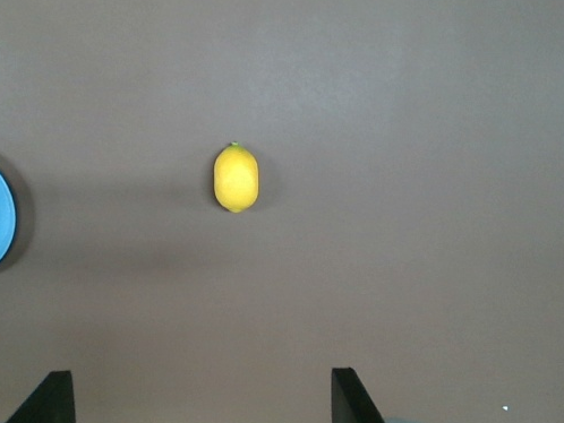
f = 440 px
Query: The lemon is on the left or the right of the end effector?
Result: Right
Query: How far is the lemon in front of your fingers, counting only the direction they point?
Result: Approx. 0.400 m
